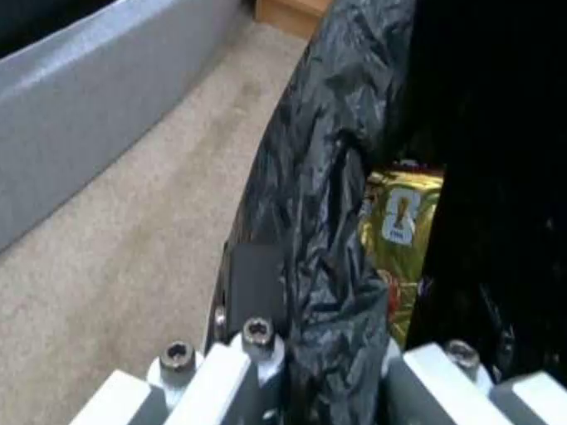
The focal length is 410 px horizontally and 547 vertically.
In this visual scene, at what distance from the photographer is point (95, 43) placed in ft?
1.81

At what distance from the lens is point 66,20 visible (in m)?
0.53

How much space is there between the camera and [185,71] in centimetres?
75.8

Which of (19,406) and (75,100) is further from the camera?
(75,100)

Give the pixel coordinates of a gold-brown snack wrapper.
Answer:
[398, 245]

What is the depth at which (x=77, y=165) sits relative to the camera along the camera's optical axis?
1.957 feet

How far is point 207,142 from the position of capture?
2.411ft

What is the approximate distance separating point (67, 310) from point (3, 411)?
114 mm

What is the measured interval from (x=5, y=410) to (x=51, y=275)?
147 mm

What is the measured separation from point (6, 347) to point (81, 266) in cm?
12.1

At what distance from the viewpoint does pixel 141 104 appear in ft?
2.22

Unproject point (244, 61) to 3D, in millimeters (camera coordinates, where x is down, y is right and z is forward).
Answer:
(-250, -87, 899)

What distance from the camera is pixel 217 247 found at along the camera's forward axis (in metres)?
0.60

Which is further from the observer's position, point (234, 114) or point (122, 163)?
point (234, 114)

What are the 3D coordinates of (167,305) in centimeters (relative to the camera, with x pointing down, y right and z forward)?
(9.5, -15.9, 54.0)

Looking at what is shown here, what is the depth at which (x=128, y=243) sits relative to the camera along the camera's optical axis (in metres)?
0.58

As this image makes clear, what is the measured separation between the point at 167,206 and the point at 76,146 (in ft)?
0.49

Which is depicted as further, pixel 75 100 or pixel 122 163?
pixel 122 163
